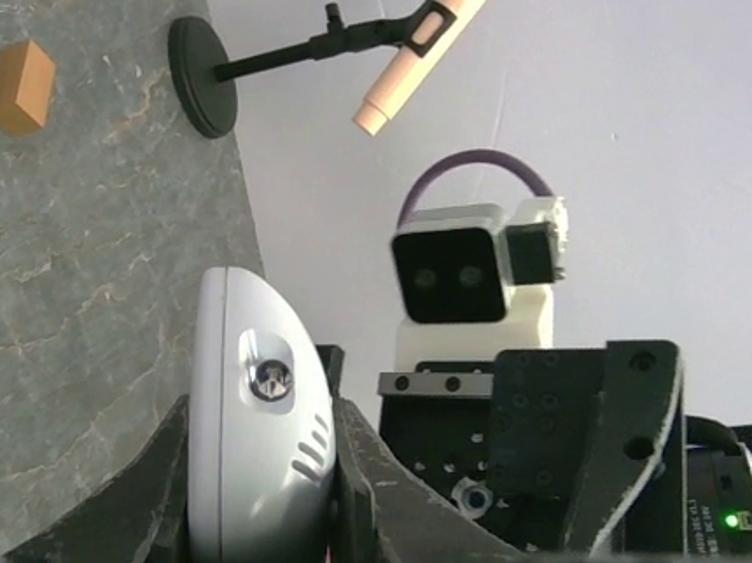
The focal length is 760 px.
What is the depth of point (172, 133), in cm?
66.1
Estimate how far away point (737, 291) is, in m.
0.724
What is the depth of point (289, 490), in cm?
9.8
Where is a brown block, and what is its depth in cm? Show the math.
Pixel: (18, 104)
Opposite edges: (9, 133), (34, 42)
Apparent size = sqrt((34 - 9)**2 + (133 - 42)**2) = 94 px
Actual size ~ 5.7 cm
Distance = focal length * actual size / apparent size = 760 * 5.7 / 94 = 46.1 cm
